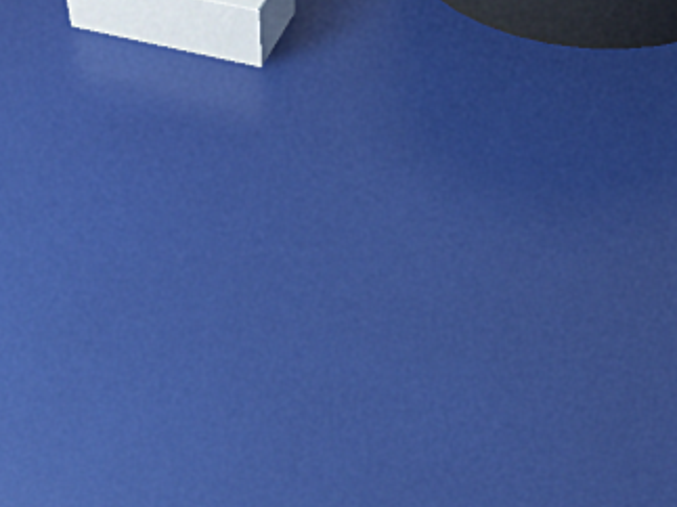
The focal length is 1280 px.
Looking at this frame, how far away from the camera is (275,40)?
0.61 m

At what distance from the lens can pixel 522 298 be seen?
507 mm

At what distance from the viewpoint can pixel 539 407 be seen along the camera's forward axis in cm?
47.2

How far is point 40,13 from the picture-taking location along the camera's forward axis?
0.63 metres

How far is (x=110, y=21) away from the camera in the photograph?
0.61 metres

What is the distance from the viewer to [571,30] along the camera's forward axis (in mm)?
608

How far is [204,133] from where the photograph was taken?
57.2 cm

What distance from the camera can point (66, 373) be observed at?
1.571 feet
